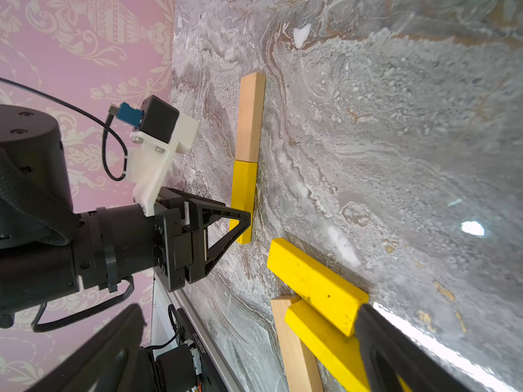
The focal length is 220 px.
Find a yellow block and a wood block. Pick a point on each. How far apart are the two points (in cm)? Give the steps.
Yellow block: at (334, 297), depth ~ 16.4 cm
Wood block: at (334, 347), depth ~ 15.5 cm
Difference in the image plane ~ 2.9 cm
Depth difference = 16.4 - 15.5 = 0.9 cm
Distance = sqrt(difference in the image plane**2 + depth difference**2) = sqrt(2.9**2 + 0.9**2) = 3.0 cm
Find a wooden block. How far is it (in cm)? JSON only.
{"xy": [254, 82], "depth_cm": 23.7}
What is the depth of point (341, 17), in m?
0.17
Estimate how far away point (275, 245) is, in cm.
21.4
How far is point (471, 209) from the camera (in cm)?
11.6
